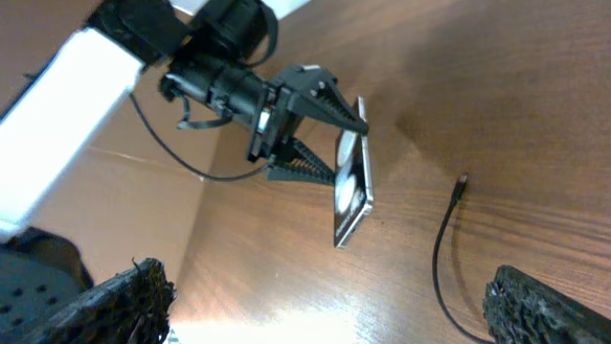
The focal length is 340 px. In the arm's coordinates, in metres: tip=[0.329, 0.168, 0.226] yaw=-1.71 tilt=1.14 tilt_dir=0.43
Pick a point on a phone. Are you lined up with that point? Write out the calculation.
Phone: at (354, 197)
Going straight down, the gripper lands at: (593, 300)
Gap right in the picture: about -0.129 m
Gap up in the picture: about 0.085 m
Picture right, in the arm's axes = (cos(yaw), sin(yaw)) = (cos(-1.71), sin(-1.71)) = (-0.139, -0.990)
Picture up, in the arm's axes = (-sin(yaw), cos(yaw)) = (0.990, -0.139)
Move = gap right * picture right + gap up * picture up = -0.129 * (-0.139, -0.990) + 0.085 * (0.990, -0.139) = (0.102, 0.116) m
New position = tip + move = (0.329, 0.168) + (0.102, 0.116) = (0.431, 0.284) m
Length of the move = sqrt(0.102^2 + 0.116^2) = 0.154 m
Lined up (within 0.02 m)? 0.154 >= 0.02, so no
